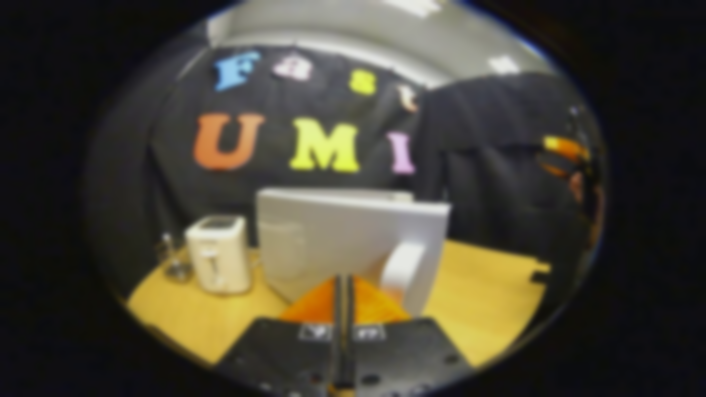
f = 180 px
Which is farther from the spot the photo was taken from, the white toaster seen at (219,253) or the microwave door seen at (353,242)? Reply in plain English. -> The white toaster, it's more distant.
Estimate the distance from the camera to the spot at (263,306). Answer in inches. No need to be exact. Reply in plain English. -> Its depth is about 9 inches.
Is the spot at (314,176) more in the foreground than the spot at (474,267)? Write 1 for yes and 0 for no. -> 0
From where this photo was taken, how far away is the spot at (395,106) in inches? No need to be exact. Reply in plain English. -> Somewhere near 38 inches.
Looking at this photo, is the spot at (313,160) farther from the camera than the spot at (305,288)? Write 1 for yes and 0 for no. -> 1
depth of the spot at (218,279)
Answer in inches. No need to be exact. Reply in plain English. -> About 9 inches from the camera.
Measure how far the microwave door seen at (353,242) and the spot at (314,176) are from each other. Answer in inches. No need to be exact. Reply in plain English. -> approx 26 inches
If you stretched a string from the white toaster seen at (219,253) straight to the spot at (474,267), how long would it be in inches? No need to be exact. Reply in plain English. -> Around 27 inches.
